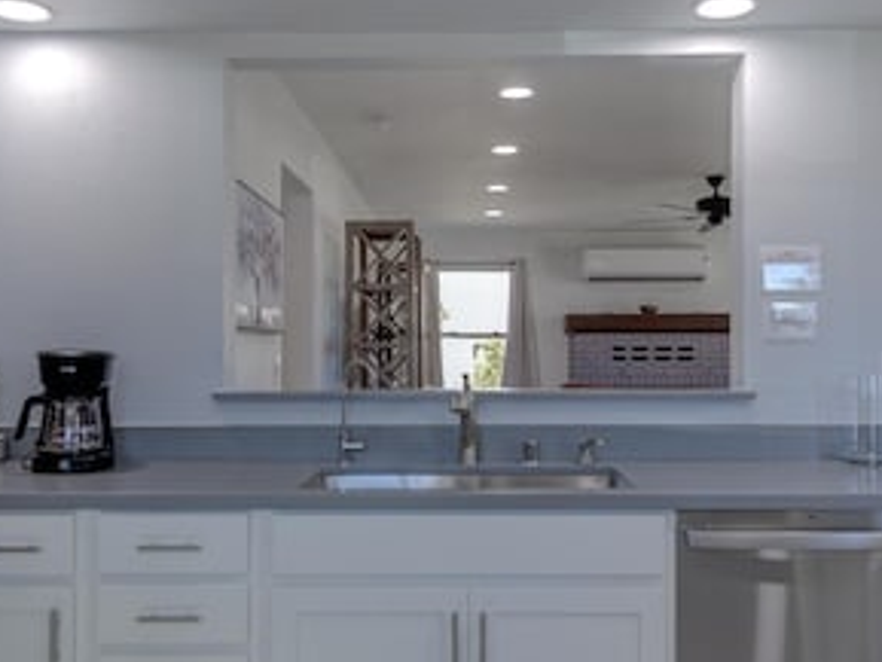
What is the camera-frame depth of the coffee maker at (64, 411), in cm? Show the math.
Opposite edges: (61, 349), (61, 473)
Real size across the view ≈ 31.8 cm
Apparent size = 473 - 349 = 124 px
Focal length ≈ 950 px
Depth = focal length · real size / apparent size = 950 · 31.8 / 124 = 243.6 cm
